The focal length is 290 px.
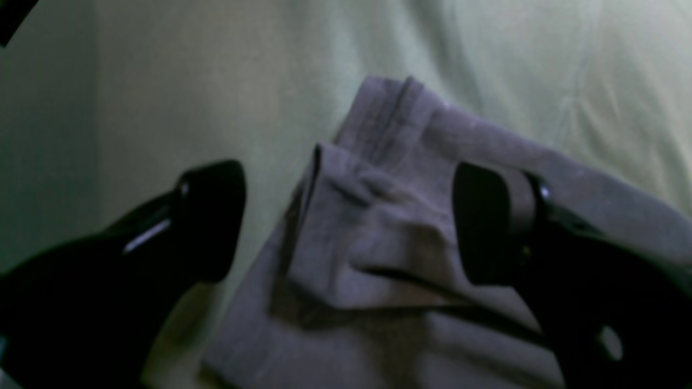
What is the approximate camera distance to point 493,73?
18.0cm

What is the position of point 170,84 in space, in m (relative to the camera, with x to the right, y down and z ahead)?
(-0.106, -0.066, 0.171)

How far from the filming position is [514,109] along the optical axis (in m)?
0.175

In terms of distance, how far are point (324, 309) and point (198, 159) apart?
0.347 feet

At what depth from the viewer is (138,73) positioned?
0.561 feet

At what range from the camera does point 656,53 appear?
7.52 inches

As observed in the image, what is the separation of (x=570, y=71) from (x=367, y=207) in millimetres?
164

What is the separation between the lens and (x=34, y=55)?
17.0cm

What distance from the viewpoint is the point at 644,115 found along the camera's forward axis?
0.180m

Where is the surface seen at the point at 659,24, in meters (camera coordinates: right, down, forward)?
(0.212, -0.120, 0.196)

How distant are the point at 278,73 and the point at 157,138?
77 millimetres

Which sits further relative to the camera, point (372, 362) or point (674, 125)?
point (674, 125)

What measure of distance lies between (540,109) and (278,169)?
0.160 metres

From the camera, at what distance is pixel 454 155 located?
5.38 inches

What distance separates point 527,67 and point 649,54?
0.292 feet

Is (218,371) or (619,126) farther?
(619,126)

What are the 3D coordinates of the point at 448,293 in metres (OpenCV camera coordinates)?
(0.048, 0.048, 0.145)

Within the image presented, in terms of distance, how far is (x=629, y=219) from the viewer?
0.539 ft

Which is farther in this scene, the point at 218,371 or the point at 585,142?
the point at 585,142

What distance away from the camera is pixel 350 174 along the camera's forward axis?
5.18 inches

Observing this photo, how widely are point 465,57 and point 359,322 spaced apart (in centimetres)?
16.8
